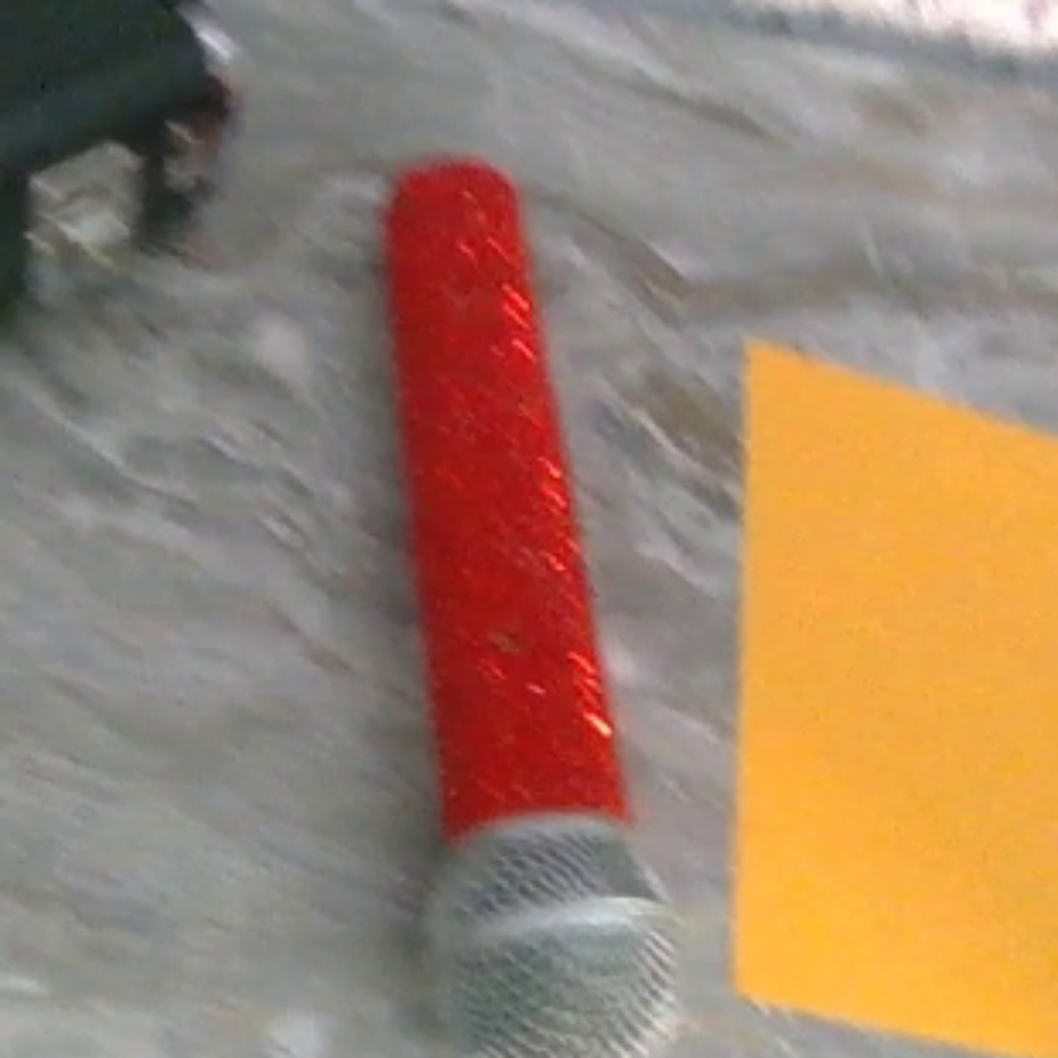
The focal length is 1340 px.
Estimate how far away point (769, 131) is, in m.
0.479
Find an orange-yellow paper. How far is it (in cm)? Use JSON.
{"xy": [1032, 704], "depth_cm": 37.2}
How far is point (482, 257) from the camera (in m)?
0.349
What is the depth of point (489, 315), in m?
0.338
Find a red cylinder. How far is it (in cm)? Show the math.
Position in the image: (499, 578)
Edge pixels: (411, 503), (567, 483)
Size in pixels = sqrt((567 - 411)**2 + (503 - 483)**2) = 157 px
Physical size ~ 3.7 cm
Distance = focal length * physical size / size in pixels = 1340 * 3.7 / 157 = 31.6 cm
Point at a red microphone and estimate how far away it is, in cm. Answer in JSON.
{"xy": [547, 919], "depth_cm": 24.4}
